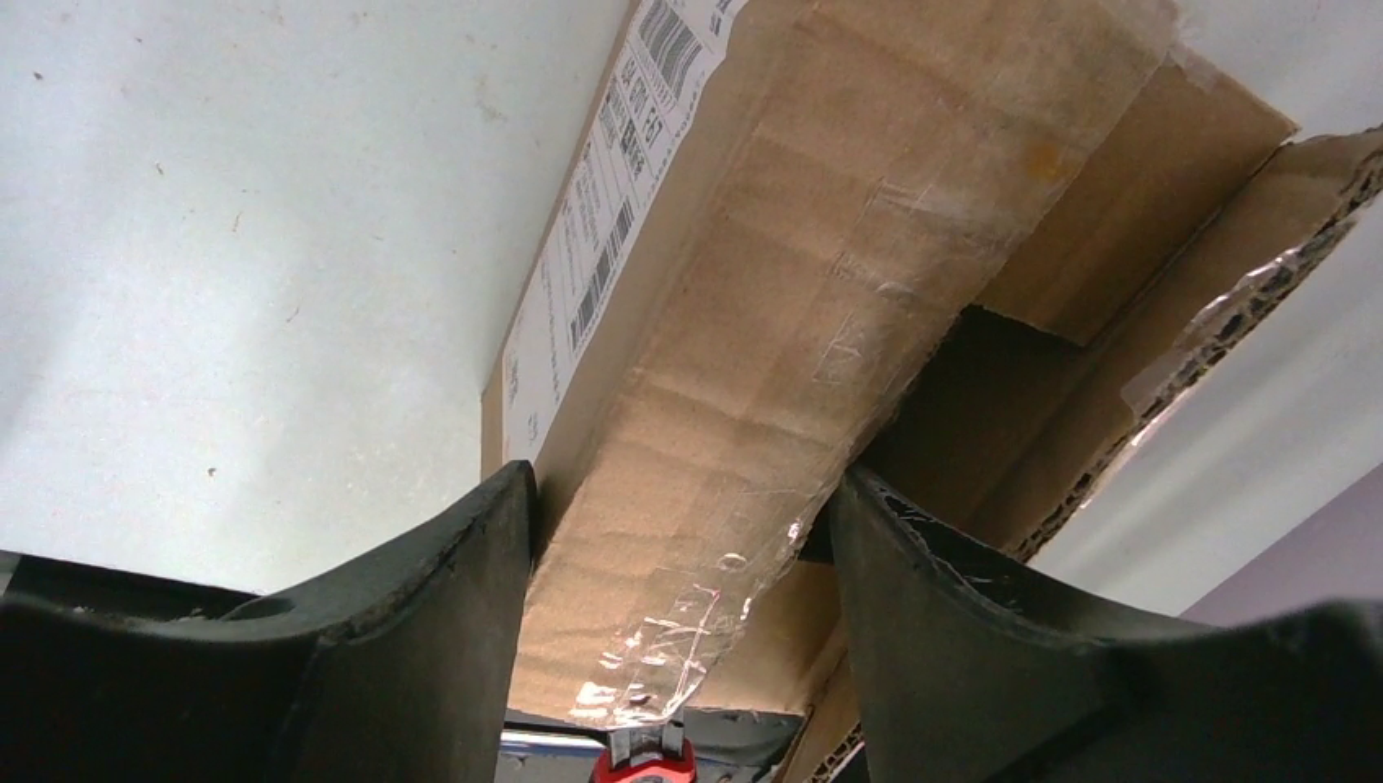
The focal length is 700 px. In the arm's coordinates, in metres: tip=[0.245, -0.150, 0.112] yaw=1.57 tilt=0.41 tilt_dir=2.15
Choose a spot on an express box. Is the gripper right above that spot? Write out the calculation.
Express box: at (767, 296)
Where the gripper would land: (685, 476)
Gap right in the image ≈ 0.009 m
Gap up in the image ≈ 0.051 m
Image right, in the arm's axes = (cos(yaw), sin(yaw)) = (cos(1.57), sin(1.57)) = (0.001, 1.000)
Image up, in the arm's axes = (-sin(yaw), cos(yaw)) = (-1.000, 0.001)
Move = gap right * image right + gap up * image up = 0.009 * (0.001, 1.000) + 0.051 * (-1.000, 0.001) = (-0.051, 0.009) m
Goal = tip + move = (0.245, -0.150) + (-0.051, 0.009) = (0.194, -0.141) m
Distance to move = sqrt((-0.051)^2 + 0.009^2) = 0.052 m
Lined up (within 0.02 m)? 0.052 >= 0.02, so no
